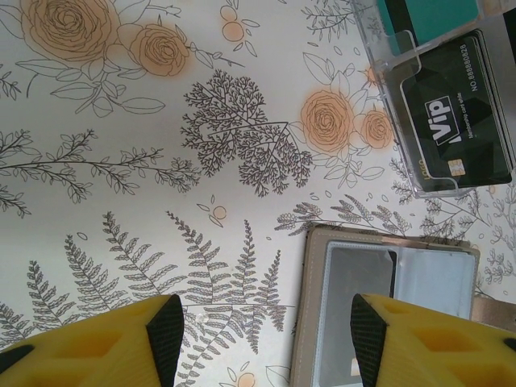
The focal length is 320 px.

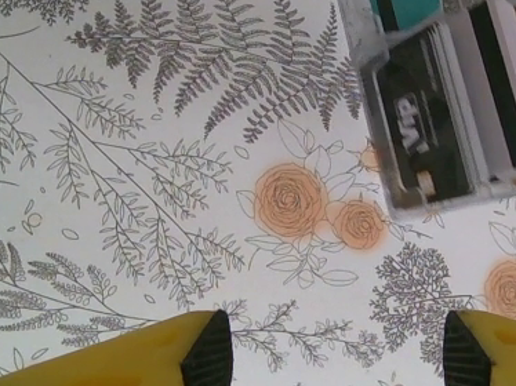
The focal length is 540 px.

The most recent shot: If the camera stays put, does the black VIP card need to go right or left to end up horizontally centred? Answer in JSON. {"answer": "left"}
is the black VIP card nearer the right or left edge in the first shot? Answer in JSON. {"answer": "right"}
